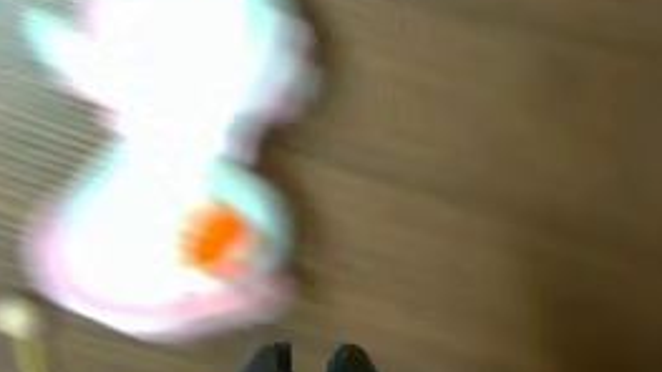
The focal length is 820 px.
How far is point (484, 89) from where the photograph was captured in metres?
0.239

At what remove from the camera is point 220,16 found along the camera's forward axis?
0.634 feet

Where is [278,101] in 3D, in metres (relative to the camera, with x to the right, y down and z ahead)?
(-0.014, -0.022, 0.211)

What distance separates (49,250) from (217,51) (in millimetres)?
70

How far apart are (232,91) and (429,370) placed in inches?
4.24

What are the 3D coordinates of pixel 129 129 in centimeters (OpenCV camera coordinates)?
(-5.0, -1.4, 20.2)

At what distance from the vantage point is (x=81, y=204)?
0.210m

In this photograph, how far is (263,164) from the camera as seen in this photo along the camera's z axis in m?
0.243

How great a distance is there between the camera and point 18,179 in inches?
9.67

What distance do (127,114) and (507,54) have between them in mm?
110

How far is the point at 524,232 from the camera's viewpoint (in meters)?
0.244

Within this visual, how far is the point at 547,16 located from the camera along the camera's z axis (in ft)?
0.771

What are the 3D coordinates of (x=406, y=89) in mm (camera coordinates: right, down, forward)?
(22, -29, 239)

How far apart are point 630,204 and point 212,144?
0.125 metres

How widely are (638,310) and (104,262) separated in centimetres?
15.3

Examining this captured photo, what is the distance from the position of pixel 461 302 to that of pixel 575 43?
0.083m

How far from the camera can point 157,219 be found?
0.651ft

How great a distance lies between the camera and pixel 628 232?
0.244m
